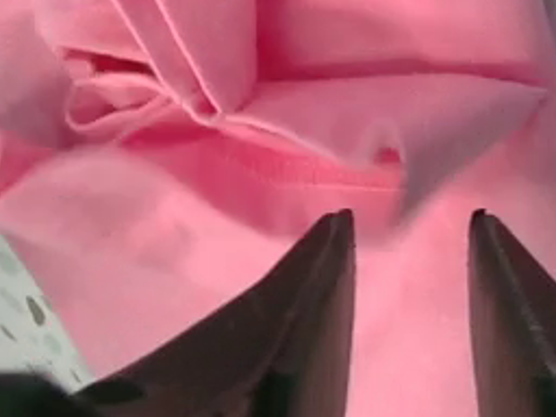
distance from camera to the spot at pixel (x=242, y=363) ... 8.4 centimetres
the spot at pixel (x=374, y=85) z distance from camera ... 16.7 centimetres
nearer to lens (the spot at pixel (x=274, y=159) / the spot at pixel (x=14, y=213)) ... The spot at pixel (x=274, y=159)
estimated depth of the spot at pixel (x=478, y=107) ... 14.7 centimetres
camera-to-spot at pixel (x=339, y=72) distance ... 18.3 centimetres
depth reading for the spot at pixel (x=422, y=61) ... 16.7 centimetres
